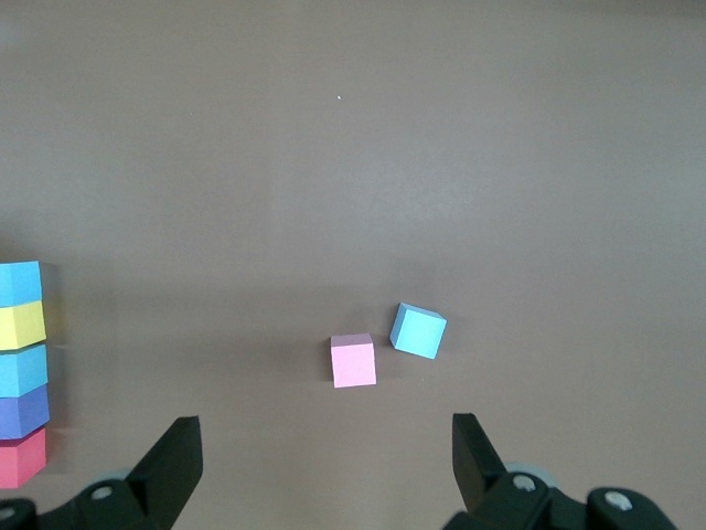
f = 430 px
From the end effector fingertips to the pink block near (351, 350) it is 445mm.
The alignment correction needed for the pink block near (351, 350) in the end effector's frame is 9mm right and 109mm down.
